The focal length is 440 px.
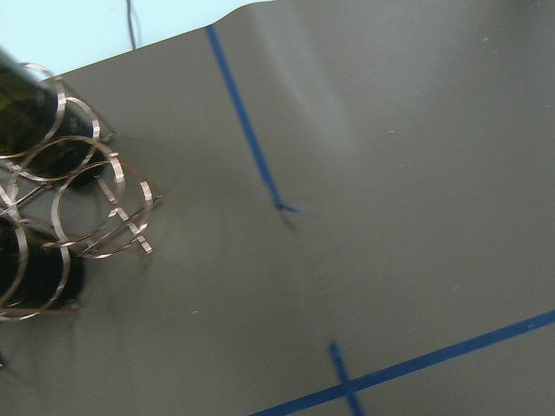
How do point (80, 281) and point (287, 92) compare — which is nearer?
point (80, 281)

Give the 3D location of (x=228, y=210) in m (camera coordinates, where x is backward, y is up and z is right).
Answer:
(-0.429, -0.003, -0.048)

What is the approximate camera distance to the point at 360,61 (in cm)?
46.0

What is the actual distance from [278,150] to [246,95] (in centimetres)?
7.1

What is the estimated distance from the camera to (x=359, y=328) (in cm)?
39.2

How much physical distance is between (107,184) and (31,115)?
123mm

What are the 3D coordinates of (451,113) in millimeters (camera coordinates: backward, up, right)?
(-438, 94, 172)

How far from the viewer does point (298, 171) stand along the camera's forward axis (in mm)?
434

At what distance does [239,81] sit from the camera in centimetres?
46.4

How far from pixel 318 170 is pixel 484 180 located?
15.6 centimetres

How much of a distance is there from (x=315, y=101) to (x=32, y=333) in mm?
354

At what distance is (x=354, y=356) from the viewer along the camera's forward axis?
38.6 cm

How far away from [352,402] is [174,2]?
1.611 ft

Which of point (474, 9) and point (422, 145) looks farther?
point (474, 9)

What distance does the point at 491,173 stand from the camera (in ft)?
1.375

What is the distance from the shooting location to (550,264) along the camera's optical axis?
39.4 cm

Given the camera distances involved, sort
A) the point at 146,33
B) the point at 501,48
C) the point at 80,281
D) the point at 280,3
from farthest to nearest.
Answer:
the point at 146,33
the point at 280,3
the point at 501,48
the point at 80,281

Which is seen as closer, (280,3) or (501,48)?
(501,48)

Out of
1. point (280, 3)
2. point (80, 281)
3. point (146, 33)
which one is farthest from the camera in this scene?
point (146, 33)

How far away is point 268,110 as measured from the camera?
0.453 m

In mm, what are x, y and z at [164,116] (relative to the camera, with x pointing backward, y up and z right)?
(-460, 96, -118)

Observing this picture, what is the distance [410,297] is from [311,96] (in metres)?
0.219

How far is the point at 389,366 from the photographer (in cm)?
38.3
